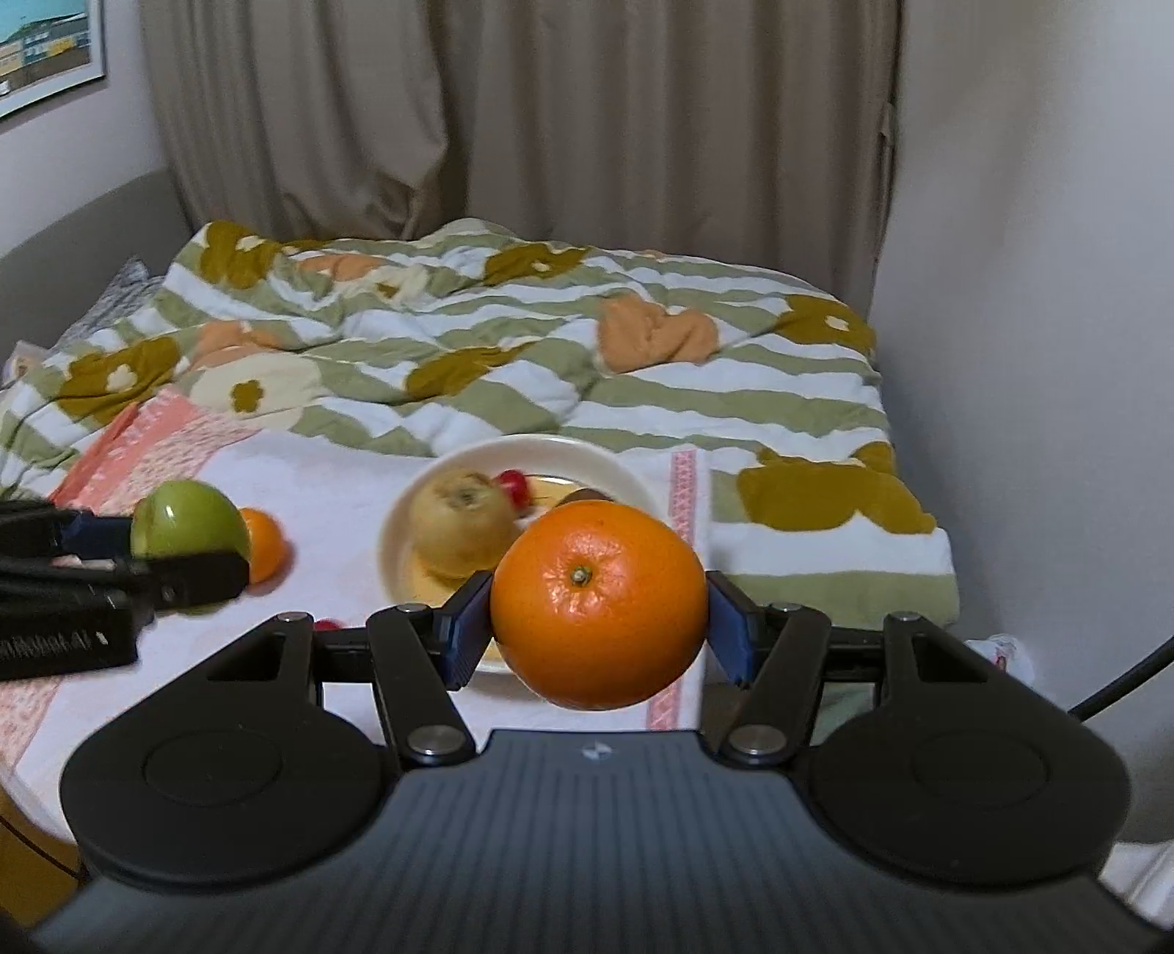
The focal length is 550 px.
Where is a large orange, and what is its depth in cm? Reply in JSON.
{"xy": [596, 597], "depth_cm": 11.2}
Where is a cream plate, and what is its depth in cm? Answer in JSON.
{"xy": [556, 465], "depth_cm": 42.3}
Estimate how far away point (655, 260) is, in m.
1.232
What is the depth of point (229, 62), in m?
1.019
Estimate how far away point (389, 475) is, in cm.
44.3
